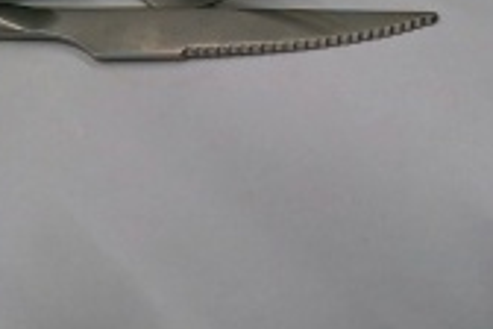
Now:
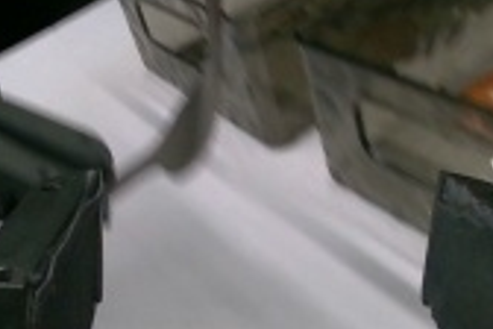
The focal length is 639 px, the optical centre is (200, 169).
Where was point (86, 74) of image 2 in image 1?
out of view
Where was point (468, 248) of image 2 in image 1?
on the gripper
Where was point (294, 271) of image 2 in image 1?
out of view
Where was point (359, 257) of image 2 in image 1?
out of view
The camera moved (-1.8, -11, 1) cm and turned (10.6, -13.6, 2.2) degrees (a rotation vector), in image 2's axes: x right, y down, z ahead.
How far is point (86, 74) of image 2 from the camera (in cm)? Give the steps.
In image 1: out of view, so can't triangulate
Depth by eye ≈ 45.7 cm
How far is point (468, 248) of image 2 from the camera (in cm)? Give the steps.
In image 1: it moves with the camera, so can't triangulate
Depth by eye ≈ 8.8 cm
